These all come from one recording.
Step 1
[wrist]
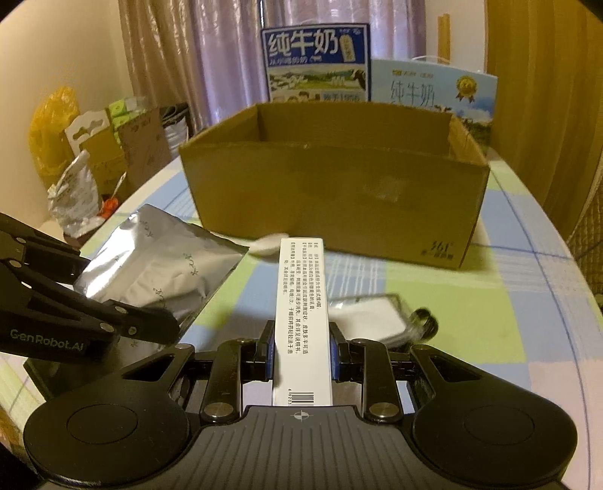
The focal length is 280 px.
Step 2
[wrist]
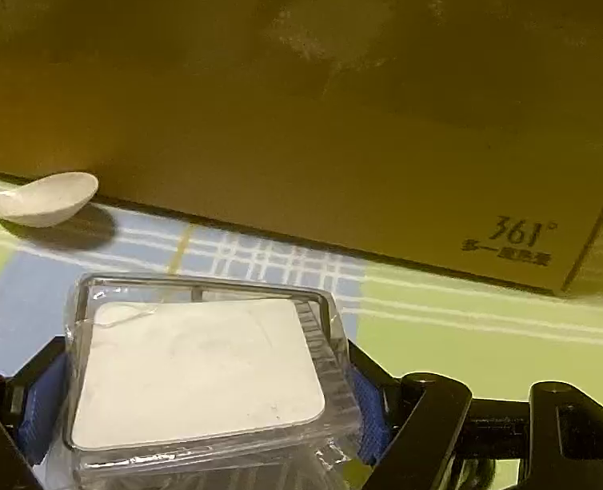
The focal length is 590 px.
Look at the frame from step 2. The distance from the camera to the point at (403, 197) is 22 cm.
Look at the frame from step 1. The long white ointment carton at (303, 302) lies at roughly 13 cm from the camera.
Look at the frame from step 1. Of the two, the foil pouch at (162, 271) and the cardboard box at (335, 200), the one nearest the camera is the foil pouch.
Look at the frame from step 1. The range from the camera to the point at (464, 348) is 22 cm.
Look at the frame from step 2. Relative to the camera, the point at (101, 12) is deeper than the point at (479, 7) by 3 cm.
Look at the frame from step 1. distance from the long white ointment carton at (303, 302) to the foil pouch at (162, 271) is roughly 9 cm
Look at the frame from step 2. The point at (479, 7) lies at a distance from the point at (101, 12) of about 12 cm.
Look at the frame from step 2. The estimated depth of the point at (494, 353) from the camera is 22 cm.
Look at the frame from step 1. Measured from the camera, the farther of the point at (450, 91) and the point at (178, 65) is the point at (178, 65).
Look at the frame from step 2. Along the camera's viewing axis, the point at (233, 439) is 11 cm out.
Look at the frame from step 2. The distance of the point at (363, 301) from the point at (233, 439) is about 13 cm.
